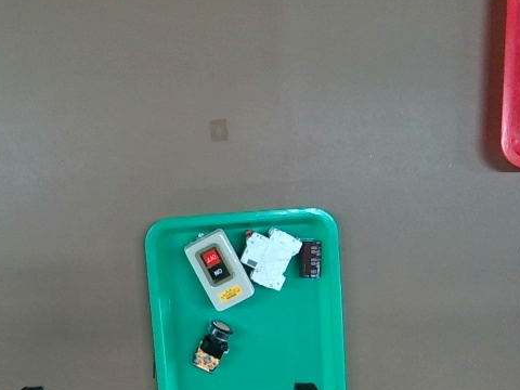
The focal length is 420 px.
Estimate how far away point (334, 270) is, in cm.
57.5
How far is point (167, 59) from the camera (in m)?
0.580
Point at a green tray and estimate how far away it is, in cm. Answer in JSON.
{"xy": [287, 338], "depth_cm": 60.8}
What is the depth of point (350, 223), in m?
0.593
